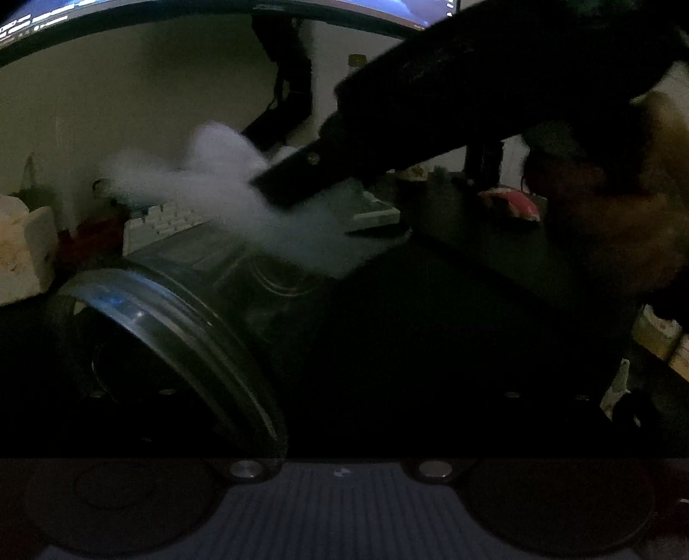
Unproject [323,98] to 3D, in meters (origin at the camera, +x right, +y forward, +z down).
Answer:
(-0.033, 0.534, -0.382)

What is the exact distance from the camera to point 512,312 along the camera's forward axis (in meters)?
0.218

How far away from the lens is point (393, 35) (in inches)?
12.32

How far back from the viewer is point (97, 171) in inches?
15.13

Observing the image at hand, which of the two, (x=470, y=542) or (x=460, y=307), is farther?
(x=460, y=307)

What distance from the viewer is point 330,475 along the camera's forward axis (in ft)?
0.190

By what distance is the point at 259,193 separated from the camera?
13.3 centimetres

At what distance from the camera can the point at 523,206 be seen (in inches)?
16.80

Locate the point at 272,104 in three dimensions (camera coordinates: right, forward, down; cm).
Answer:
(-12.2, 49.4, -34.5)

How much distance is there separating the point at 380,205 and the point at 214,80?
36.4cm

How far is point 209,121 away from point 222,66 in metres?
0.104

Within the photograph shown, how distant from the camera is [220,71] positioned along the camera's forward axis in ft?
1.369

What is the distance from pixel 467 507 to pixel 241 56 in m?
0.618

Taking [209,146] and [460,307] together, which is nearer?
[209,146]

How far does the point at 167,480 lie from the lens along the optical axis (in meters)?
0.051

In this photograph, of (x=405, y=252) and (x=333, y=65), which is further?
(x=333, y=65)

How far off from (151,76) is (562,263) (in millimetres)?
647

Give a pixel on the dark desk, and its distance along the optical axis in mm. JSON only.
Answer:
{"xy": [452, 302], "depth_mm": 230}

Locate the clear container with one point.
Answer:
(181,319)
